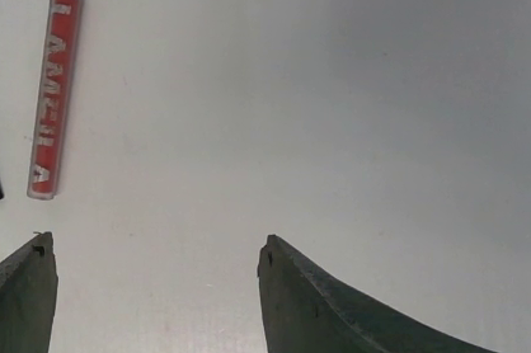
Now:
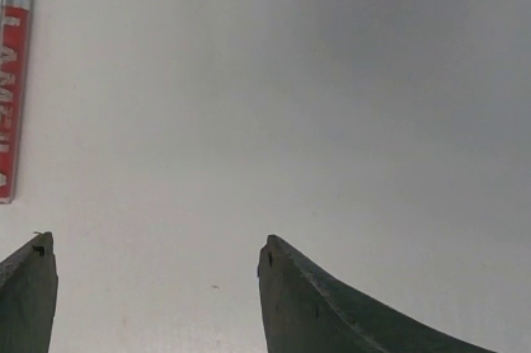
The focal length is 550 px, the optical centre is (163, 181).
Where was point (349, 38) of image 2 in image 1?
[433, 45]
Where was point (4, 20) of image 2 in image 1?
[54, 8]
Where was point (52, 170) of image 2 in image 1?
[97, 167]
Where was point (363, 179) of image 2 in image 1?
[439, 200]
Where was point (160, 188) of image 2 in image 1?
[212, 194]
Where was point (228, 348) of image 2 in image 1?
out of view
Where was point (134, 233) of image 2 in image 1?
[181, 238]
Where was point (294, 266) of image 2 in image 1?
on the gripper
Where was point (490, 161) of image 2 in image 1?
out of view
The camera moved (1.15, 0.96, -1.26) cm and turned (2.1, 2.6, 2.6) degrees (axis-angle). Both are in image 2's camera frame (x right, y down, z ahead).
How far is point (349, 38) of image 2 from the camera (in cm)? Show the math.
Same point in image 1: (433, 45)
Lens distortion: small
With the camera's turn undone = (433, 45) rotated by (-2.1, -2.6, -2.6) degrees = (395, 58)
Parallax in x = 395 - 349 = 46 px
Pixels from centre = 395 - 163 = 232 px
Depth = (focal length * move right - pixels from centre * move ahead) / parallax = (550 * 1.15 - 232 * (-1.26)) / 46 = (632.5 - (-292.32)) / 46 = 924.82 / 46 = 20.1 cm
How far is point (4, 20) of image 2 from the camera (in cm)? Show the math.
Same point in image 1: (54, 8)
Lens distortion: small
With the camera's turn undone = (54, 8) rotated by (-2.1, -2.6, -2.6) degrees = (22, 34)
Parallax in x = 22 - 4 = 18 px
Pixels from centre = 22 - 163 = -141 px
Depth = (focal length * move right - pixels from centre * move ahead) / parallax = (550 * 1.15 - (-141) * (-1.26)) / 18 = (632.5 - 177.66) / 18 = 454.84 / 18 = 25.3 cm
